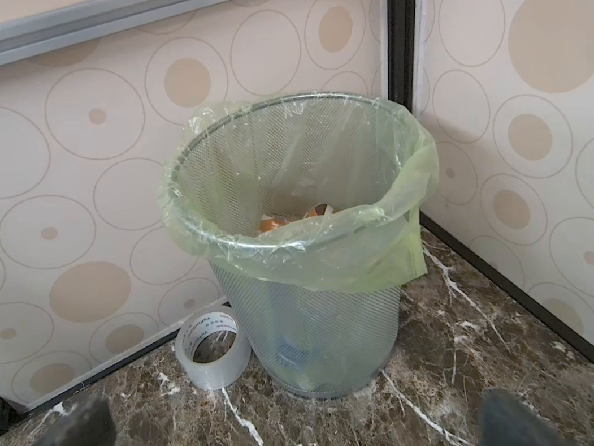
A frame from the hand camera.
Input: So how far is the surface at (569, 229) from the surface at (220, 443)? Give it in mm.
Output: 502 mm
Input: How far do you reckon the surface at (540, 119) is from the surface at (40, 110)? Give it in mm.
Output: 578 mm
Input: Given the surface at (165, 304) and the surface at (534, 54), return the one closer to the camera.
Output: the surface at (534, 54)
